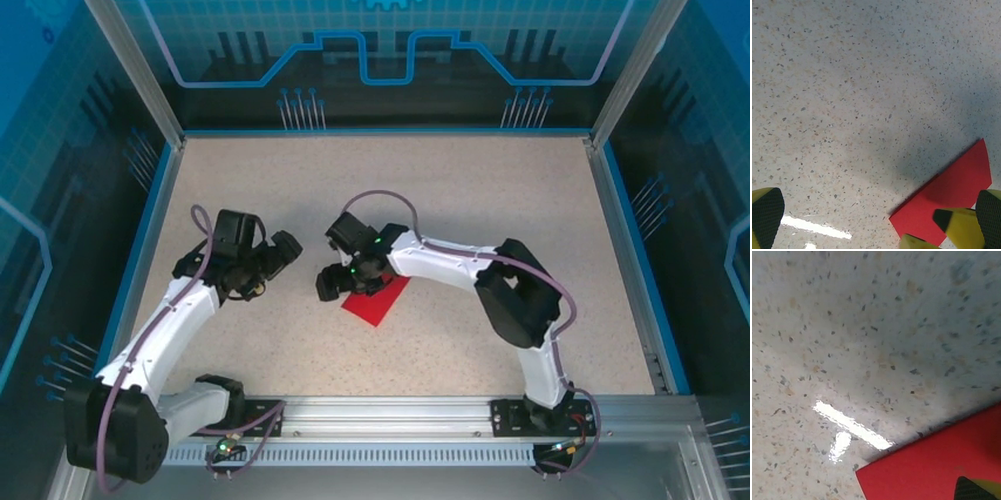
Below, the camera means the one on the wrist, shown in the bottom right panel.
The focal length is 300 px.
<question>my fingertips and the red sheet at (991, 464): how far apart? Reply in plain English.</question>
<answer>The separation between the fingertips and the red sheet at (991, 464) measures 2.4 inches.</answer>
